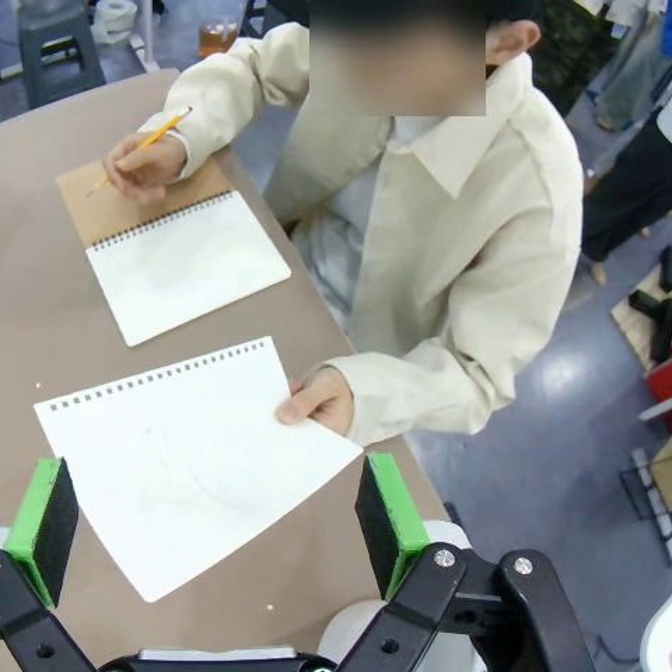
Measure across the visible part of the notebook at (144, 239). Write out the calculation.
Physical span ≈ 20.6 cm
Edges: (91, 263), (242, 197)
Apparent span = √((242 − 91)² + (263 − 197)²) = 165 px
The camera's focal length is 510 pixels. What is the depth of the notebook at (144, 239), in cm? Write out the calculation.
Distance from the camera = focal length × physical span / apparent span = 510 × 20.6 / 165 = 63.7 cm
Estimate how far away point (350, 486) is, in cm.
51.3
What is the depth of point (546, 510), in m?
1.415
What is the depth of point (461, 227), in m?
0.497
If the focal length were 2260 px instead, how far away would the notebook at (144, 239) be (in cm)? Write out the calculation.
Distance from the camera = focal length × physical span / apparent span = 2260 × 20.6 / 165 = 282.2 cm
